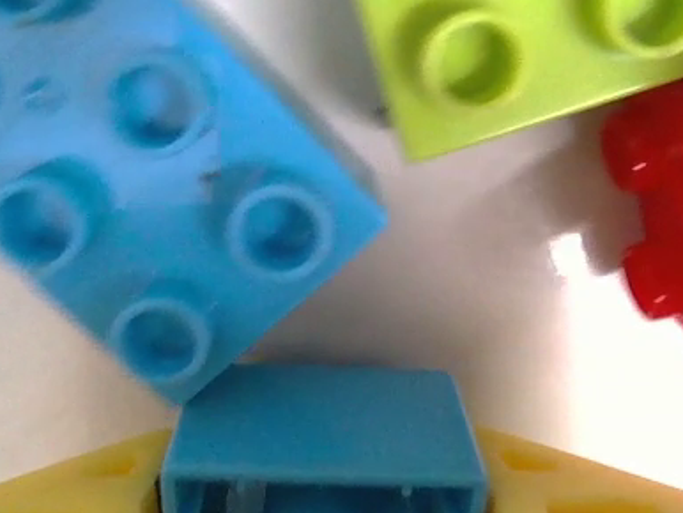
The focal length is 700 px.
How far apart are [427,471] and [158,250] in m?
0.034

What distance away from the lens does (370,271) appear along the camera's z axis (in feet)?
0.296

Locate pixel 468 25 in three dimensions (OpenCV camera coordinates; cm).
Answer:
(1.1, -2.1, 6.2)

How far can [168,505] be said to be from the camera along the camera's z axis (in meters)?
0.071

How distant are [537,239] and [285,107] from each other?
4.1cm

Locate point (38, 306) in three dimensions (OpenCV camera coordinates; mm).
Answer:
(-40, 7, 91)

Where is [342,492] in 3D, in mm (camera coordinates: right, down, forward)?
(0, 26, 78)

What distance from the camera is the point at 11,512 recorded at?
0.071 metres

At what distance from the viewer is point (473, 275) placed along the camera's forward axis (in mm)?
91

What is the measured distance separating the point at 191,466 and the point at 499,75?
4.8 cm

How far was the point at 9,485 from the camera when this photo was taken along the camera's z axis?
7.5 centimetres

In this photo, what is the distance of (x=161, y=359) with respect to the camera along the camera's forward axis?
2.83 inches

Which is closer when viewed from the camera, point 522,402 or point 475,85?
point 475,85

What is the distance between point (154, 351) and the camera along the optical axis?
7.2 centimetres

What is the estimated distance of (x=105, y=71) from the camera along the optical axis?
0.202ft

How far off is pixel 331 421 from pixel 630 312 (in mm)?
43

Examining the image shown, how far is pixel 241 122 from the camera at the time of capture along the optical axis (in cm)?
6.3

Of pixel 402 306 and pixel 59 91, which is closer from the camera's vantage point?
pixel 59 91

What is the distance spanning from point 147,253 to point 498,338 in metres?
0.049

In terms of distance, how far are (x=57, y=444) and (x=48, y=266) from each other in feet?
0.140
